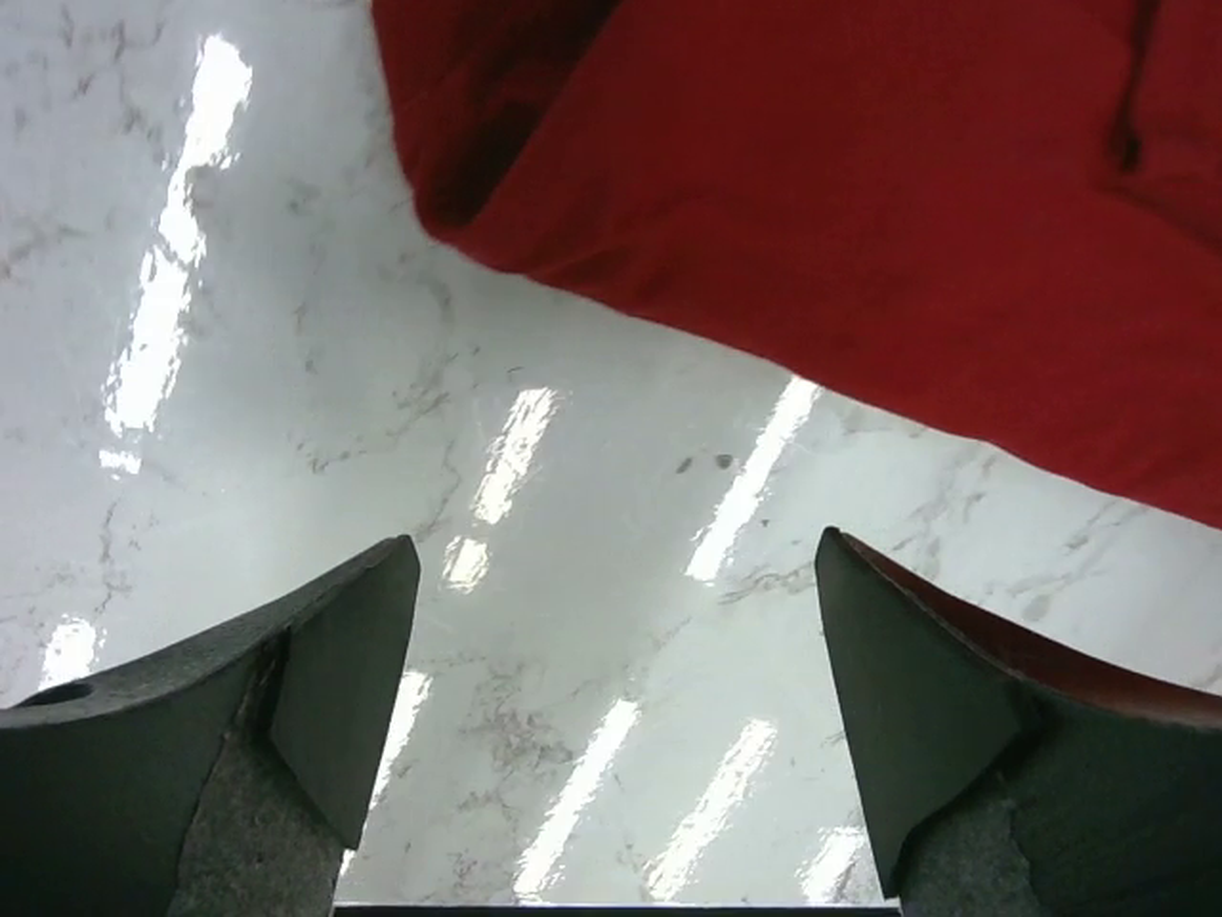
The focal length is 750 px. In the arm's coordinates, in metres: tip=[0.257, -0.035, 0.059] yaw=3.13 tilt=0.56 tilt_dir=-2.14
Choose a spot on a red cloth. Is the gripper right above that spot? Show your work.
Red cloth: pixel (944, 209)
Spot straight below the gripper: (553, 460)
Error right in the picture ~ 0.103 m
Error up in the picture ~ 0.059 m
Picture right, in the arm's axes = (cos(yaw), sin(yaw)) = (cos(3.13), sin(3.13)) = (-1.000, 0.012)
Picture up, in the arm's axes = (-sin(yaw), cos(yaw)) = (-0.012, -1.000)
Move = error right * picture right + error up * picture up = 0.103 * (-1.000, 0.012) + 0.059 * (-0.012, -1.000) = (-0.104, -0.058) m
New position = tip + move = (0.257, -0.035) + (-0.104, -0.058) = (0.153, -0.093) m
Distance to move = sqrt((-0.104)**2 + (-0.058)**2) = 0.119 m
Lined up (within 0.02 m)? 0.119 >= 0.02, so no
